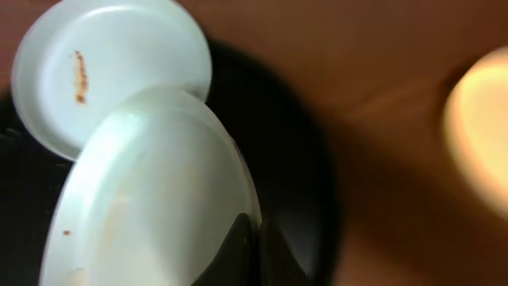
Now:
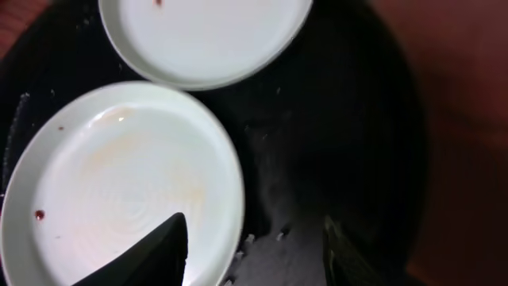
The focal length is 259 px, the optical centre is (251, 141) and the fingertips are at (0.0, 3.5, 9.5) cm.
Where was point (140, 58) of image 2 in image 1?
[71, 147]
